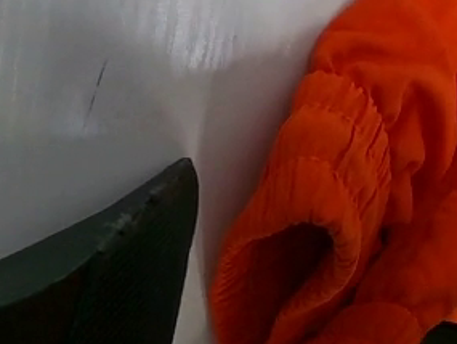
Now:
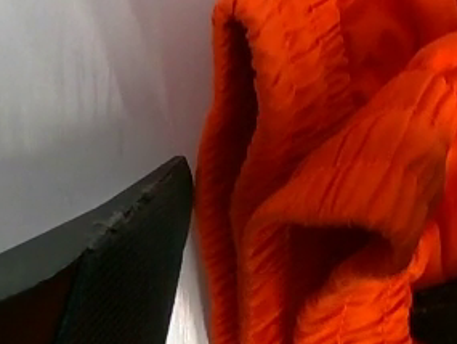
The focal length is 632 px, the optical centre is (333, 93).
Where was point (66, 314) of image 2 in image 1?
on the gripper
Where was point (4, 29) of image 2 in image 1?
out of view
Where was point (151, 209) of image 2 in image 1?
on the gripper
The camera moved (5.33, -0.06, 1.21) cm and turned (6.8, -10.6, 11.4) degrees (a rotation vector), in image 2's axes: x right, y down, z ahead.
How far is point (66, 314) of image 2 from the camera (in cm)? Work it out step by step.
In image 1: it moves with the camera, so can't triangulate
Depth: about 8.2 cm
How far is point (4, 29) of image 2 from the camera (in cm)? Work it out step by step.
In image 1: out of view, so can't triangulate
Depth: about 12.6 cm
